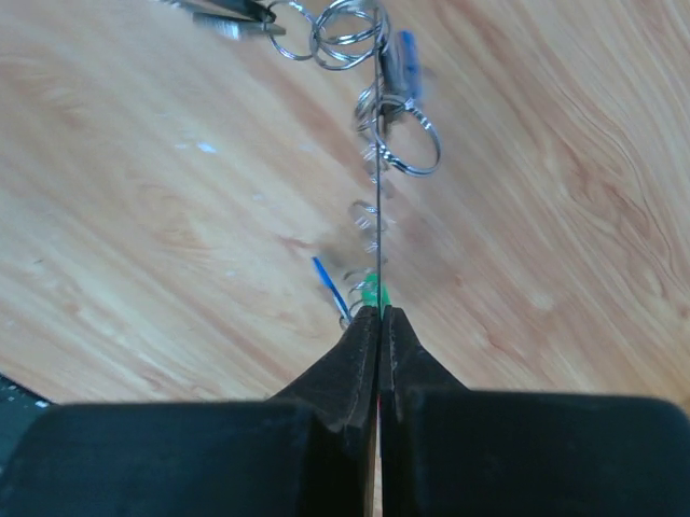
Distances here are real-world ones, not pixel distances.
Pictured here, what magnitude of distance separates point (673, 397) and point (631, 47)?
28.9 cm

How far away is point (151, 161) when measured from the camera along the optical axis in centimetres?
26.5

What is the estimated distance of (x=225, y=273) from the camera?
29.8 cm

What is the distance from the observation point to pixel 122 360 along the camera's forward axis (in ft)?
1.058

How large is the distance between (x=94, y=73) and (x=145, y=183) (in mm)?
60

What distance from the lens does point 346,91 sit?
252 millimetres

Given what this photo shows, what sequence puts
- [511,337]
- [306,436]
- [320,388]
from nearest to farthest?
[306,436], [320,388], [511,337]

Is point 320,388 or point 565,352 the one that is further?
point 565,352

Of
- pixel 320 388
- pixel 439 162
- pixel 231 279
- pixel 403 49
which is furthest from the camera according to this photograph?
pixel 231 279

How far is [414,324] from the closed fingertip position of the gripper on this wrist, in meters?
0.180

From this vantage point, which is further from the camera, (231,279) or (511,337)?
(511,337)

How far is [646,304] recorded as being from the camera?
32.4 cm

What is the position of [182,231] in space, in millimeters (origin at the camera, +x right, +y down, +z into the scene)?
(-96, -17, 284)

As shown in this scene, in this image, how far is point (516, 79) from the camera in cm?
25.3

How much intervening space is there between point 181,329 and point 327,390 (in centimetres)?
25.9

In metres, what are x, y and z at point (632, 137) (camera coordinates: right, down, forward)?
(0.176, -0.075, 0.269)

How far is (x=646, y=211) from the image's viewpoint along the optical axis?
291mm

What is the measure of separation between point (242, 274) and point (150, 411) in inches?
10.57

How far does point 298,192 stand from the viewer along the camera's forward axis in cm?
27.6

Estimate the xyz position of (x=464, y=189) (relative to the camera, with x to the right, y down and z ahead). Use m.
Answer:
(0.073, -0.043, 0.279)

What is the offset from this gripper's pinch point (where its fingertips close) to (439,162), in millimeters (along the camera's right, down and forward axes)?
(51, -74, 122)

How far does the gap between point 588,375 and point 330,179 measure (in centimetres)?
25.5

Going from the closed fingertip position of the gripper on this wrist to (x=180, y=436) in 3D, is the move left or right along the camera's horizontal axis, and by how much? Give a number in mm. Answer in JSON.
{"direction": "left", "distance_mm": 17}

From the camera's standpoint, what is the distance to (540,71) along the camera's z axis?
251 millimetres

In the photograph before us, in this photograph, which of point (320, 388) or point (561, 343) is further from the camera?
point (561, 343)

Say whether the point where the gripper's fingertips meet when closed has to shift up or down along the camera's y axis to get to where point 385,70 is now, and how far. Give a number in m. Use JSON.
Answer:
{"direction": "up", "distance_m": 0.118}

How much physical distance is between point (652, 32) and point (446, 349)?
0.767 ft
